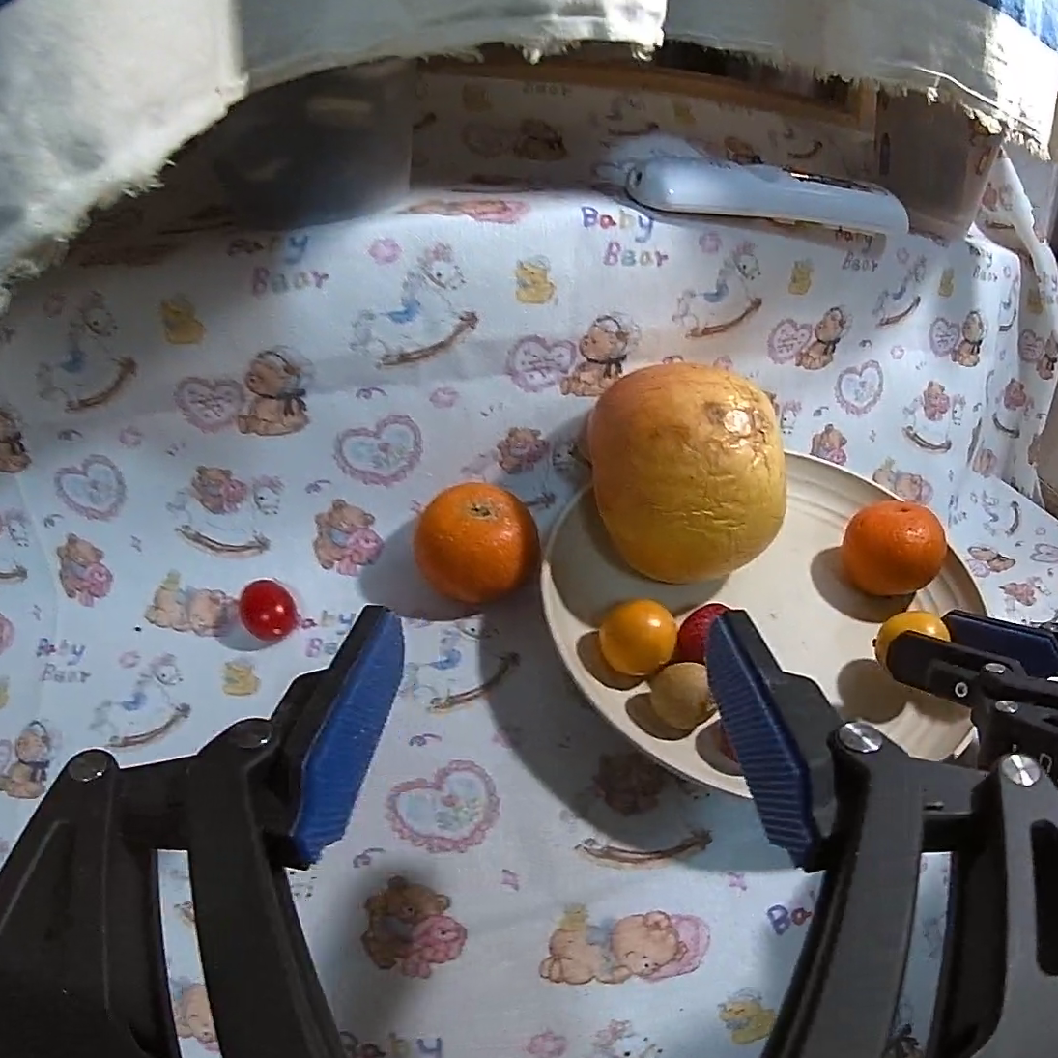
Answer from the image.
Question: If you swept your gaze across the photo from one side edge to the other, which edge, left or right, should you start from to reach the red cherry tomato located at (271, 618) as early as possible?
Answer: left

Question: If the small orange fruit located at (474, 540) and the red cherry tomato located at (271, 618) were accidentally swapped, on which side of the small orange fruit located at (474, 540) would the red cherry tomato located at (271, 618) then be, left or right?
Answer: right

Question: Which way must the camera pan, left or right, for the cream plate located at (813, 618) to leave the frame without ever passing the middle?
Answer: left

